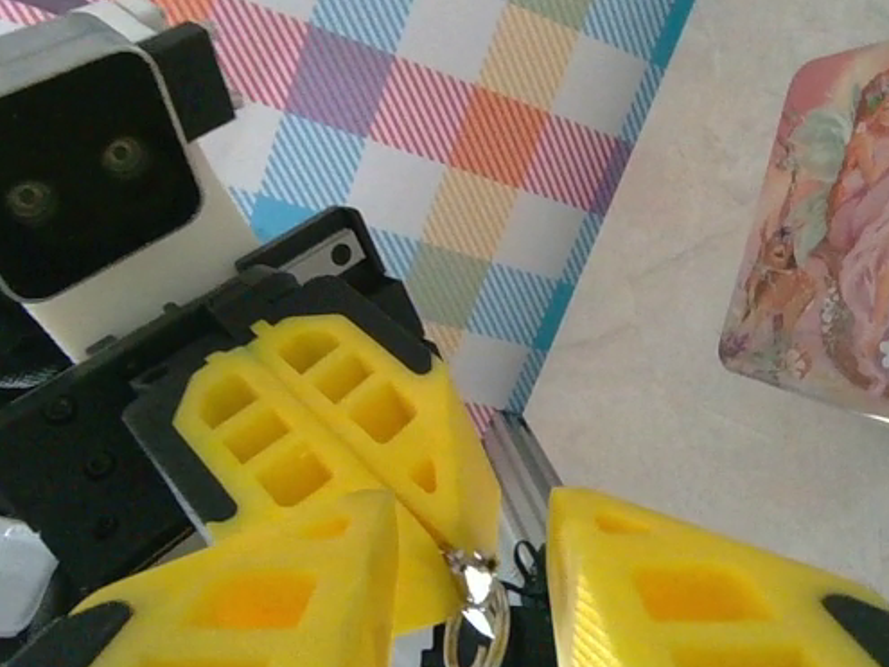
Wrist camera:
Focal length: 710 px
Input: What's the z-distance of the flowered tin lid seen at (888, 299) from the camera?
Output: Approximately 308 mm.
Input: I need to center on the flowered tin lid. Shift left or right?
Output: Right.
